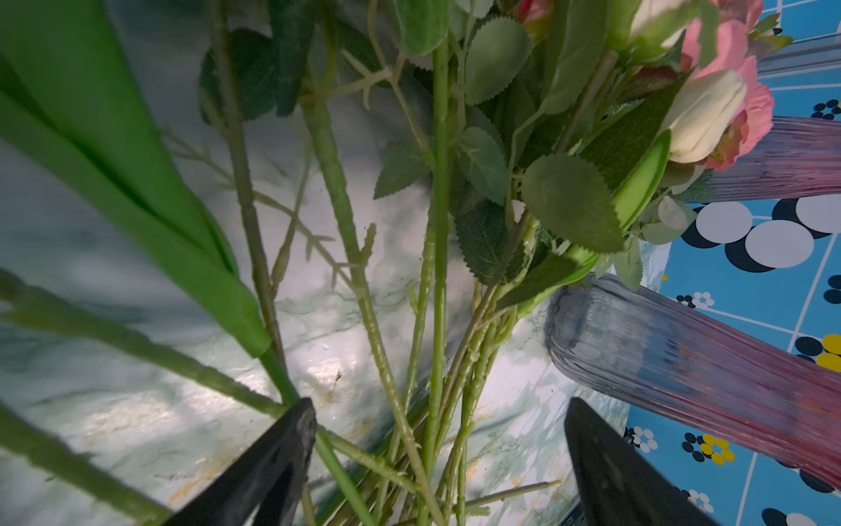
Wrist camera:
An arm moving in from the image's left side grabs the first object it reaches horizontally. Which is it, the broad green leaf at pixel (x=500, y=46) or the pink bloom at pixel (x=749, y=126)? Answer: the broad green leaf
A list sorted from nearest to farthest from the camera puts the broad green leaf before the ribbed pink vase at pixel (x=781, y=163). Is that order wrong or correct? Answer: correct
Which side, left or right, should the arm veer to avoid clipping the pink bloom? Answer: left
To focus on the ribbed pink vase instead of the broad green leaf, should a photographer set the lens nearer or farther? Answer: farther
From the camera's viewpoint, would 'go left of the broad green leaf' be a good hint for finding the ribbed pink vase? Answer: no
